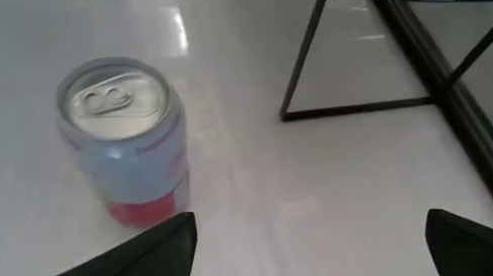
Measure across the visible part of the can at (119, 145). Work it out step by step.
Actual size: about 6.1 cm
Endpoints: (79, 168), (183, 109)
Size in the image = sqrt((183 - 79)^2 + (168 - 109)^2) = 120 px
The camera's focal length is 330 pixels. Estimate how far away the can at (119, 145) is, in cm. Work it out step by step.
Distance from the camera = focal length * actual size / size in the image = 330 * 6.1 / 120 = 16.8 cm
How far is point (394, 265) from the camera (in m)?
0.285
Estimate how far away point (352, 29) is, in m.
0.428
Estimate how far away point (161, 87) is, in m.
0.168
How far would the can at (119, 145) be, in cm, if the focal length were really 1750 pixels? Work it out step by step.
Distance from the camera = focal length * actual size / size in the image = 1750 * 6.1 / 120 = 89.0 cm
